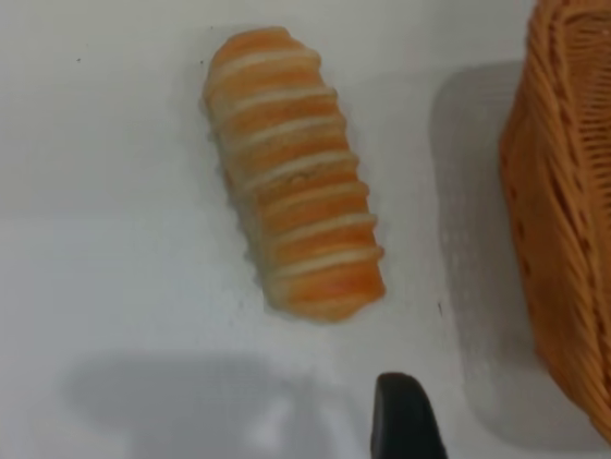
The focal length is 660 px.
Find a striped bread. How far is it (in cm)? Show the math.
Location: (290, 162)
Edge pixels: (246, 33), (342, 319)
Apparent size = sqrt((342 - 246)^2 + (319 - 33)^2) = 302 px
True size ≈ 14.7 cm
Depth = focal length * true size / apparent size = 660 * 14.7 / 302 = 32.1 cm
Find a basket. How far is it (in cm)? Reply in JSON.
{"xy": [557, 136], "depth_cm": 26.9}
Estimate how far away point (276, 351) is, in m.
0.330
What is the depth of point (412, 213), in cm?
35.6
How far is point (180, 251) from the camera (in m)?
0.334
